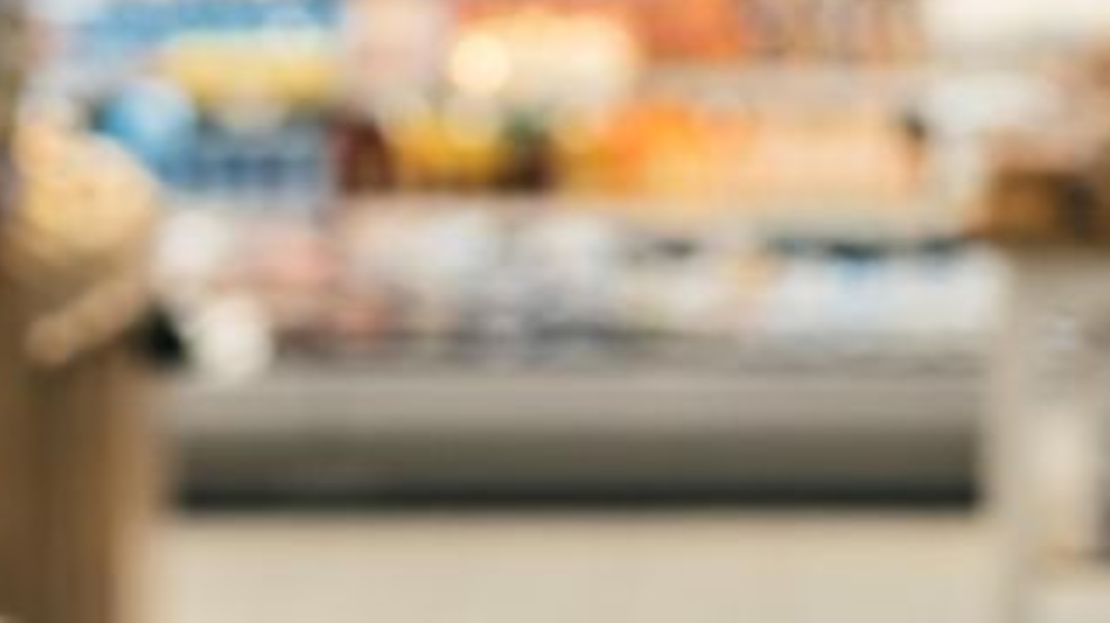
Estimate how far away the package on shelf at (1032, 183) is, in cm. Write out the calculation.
Opposite edges: (985, 189), (1092, 189)
True size: about 19.8 cm
Size in pixels = 1092 - 985 = 107 px
Focal length: about 3820 px
Distance from the camera = focal length * true size / size in pixels = 3820 * 19.8 / 107 = 706.9 cm
